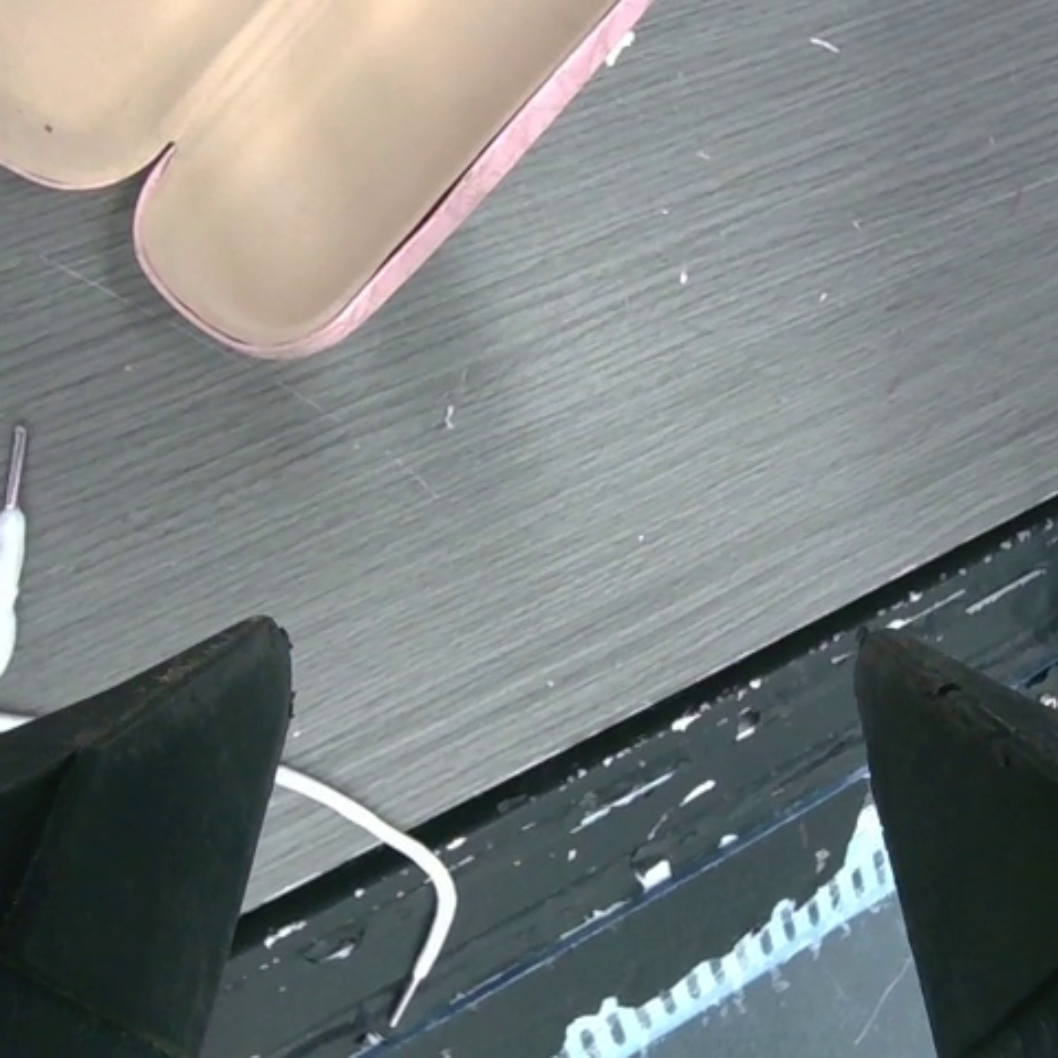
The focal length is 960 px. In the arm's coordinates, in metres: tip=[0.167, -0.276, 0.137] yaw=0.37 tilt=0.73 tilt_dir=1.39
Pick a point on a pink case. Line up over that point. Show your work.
Pink case: at (294, 155)
Spot straight below the gripper: (385, 491)
Error right in the picture ≈ -0.021 m
Error up in the picture ≈ 0.082 m
Picture right, in the arm's axes = (cos(yaw), sin(yaw)) = (cos(0.37), sin(0.37)) = (0.932, 0.362)
Picture up, in the arm's axes = (-sin(yaw), cos(yaw)) = (-0.362, 0.932)
Move = error right · picture right + error up · picture up = -0.021 · (0.932, 0.362) + 0.082 · (-0.362, 0.932) = (-0.049, 0.069) m
New position = tip + move = (0.167, -0.276) + (-0.049, 0.069) = (0.118, -0.207) m
Length of the move = √((-0.049)² + 0.069²) = 0.085 m
Lined up before the move (within 0.02 m)? 0.085 ≥ 0.02, so no
